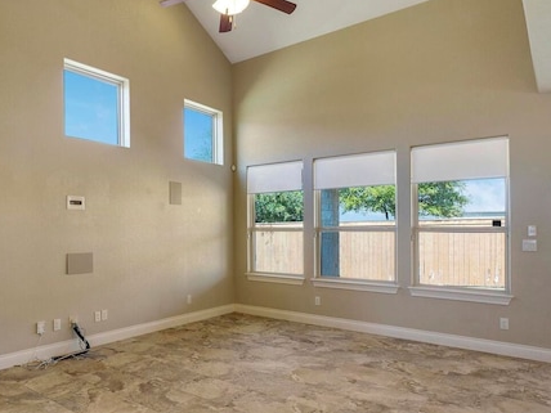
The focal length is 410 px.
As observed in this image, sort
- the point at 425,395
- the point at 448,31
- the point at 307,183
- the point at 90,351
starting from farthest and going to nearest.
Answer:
the point at 307,183 > the point at 448,31 > the point at 90,351 > the point at 425,395

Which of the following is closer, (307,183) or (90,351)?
(90,351)

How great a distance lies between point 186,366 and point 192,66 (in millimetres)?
4380

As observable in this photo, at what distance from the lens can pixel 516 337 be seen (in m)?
4.73

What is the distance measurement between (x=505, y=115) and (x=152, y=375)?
4.69 meters

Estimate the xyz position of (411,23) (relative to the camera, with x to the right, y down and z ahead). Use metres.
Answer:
(1.68, -2.29, 5.50)

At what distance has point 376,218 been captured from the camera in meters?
5.71

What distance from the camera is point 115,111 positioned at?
5194 millimetres

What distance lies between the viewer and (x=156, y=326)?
5381 mm

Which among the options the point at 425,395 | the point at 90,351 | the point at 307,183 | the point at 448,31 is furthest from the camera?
the point at 307,183

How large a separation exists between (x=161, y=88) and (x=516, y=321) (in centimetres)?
525

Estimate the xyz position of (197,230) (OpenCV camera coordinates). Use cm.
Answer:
(-122, 38, 619)

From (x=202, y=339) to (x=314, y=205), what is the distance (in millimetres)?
2512

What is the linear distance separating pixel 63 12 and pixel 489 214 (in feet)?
17.7

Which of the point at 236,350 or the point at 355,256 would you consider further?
the point at 355,256

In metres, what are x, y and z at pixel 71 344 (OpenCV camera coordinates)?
(-2.33, 1.57, 4.36)

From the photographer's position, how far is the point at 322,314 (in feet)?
19.6

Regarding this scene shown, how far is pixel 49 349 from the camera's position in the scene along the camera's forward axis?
4152 millimetres

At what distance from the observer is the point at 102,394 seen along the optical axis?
10.8 ft

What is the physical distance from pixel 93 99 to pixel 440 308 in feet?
16.3

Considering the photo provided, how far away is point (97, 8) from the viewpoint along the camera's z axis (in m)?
4.89

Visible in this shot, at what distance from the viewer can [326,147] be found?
6034 millimetres
